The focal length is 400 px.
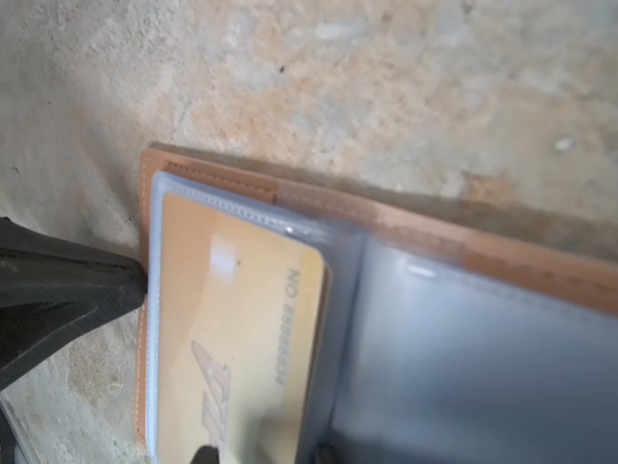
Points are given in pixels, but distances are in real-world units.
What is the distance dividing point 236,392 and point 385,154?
6.3cm

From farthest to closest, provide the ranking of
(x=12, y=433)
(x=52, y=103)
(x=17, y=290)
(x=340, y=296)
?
(x=12, y=433), (x=52, y=103), (x=17, y=290), (x=340, y=296)

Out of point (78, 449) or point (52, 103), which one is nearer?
point (52, 103)

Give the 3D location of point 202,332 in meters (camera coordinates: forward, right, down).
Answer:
(0.104, -0.029, 0.025)

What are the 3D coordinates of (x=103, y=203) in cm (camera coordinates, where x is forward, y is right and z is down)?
(14.9, -8.1, -1.0)

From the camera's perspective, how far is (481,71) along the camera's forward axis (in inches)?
2.75

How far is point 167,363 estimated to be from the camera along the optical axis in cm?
11.8

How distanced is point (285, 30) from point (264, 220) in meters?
0.040

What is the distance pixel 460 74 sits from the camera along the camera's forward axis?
2.82 inches

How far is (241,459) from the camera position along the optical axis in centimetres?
9.9

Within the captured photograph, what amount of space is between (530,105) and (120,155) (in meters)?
0.124

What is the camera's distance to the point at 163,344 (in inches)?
4.66

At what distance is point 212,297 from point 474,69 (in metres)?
0.072

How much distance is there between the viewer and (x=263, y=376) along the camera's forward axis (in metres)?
0.091

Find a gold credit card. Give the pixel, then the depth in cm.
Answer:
(238, 325), 9.5 cm

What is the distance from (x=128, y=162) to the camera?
0.441 feet

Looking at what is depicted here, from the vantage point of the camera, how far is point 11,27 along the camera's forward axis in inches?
7.02
